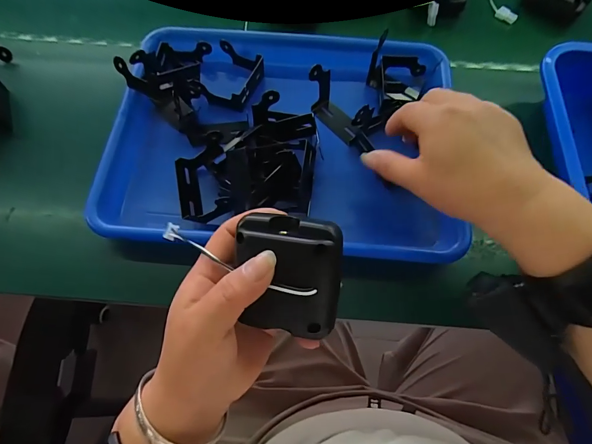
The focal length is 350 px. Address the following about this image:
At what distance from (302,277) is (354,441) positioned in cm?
19.8

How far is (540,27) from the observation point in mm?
454

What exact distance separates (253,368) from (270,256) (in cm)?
9.1

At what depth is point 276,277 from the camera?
0.197m

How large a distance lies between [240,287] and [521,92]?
41.7 centimetres

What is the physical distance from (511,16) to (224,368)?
527 millimetres

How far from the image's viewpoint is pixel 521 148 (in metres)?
0.230

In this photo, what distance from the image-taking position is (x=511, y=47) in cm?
47.3

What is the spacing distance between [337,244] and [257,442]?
0.975ft

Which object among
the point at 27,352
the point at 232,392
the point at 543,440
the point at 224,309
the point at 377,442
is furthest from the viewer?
the point at 27,352

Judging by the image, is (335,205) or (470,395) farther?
(470,395)

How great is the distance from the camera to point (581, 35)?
82.0 cm

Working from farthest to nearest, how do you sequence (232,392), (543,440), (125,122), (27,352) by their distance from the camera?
(27,352)
(543,440)
(125,122)
(232,392)

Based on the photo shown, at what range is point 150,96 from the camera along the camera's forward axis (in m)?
0.349

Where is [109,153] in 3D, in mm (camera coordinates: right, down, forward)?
(-170, -63, 320)

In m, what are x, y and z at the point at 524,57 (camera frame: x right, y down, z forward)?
(0.308, -0.222, 0.475)

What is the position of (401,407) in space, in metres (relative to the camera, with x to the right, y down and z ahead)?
(0.114, 0.202, 0.382)

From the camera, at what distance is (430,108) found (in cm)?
24.4

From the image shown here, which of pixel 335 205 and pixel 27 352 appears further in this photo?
pixel 27 352

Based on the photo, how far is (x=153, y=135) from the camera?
0.356 metres

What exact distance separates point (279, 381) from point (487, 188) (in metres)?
0.357

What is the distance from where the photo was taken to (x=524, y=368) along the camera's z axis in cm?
45.5

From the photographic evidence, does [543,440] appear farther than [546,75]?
Yes
